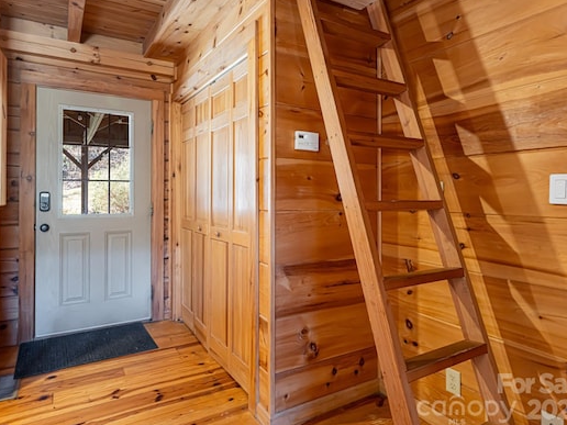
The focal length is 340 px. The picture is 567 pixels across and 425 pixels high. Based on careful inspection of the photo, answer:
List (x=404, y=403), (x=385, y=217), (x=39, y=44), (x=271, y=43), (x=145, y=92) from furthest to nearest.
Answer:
(x=145, y=92), (x=39, y=44), (x=385, y=217), (x=271, y=43), (x=404, y=403)

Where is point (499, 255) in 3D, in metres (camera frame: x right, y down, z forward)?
(0.96, 0.19, 1.62)

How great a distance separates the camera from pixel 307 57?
1.84 meters

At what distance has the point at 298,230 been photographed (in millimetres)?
1822

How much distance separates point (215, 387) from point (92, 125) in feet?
7.59

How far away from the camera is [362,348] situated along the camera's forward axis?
2081mm

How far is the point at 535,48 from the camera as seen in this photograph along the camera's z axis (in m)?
1.46

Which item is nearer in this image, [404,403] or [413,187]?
[404,403]

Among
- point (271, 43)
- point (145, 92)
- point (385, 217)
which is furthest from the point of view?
point (145, 92)

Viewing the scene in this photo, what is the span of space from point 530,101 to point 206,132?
77.3 inches

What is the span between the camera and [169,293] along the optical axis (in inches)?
127

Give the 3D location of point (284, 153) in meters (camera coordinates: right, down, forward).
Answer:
(0.00, -0.31, 1.77)

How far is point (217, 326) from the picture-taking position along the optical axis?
246 cm

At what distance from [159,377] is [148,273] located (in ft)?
3.69

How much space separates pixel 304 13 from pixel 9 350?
3054mm

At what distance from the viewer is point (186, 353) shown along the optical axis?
2589mm

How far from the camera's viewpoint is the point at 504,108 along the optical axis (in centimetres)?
157

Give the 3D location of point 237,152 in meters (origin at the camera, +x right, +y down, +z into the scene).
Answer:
(-0.29, -0.38, 2.13)

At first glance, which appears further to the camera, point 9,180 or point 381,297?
point 9,180

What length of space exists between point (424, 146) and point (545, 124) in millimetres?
441

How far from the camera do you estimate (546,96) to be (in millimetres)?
1435

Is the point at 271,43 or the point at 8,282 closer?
the point at 271,43

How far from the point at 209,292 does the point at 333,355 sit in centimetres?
106
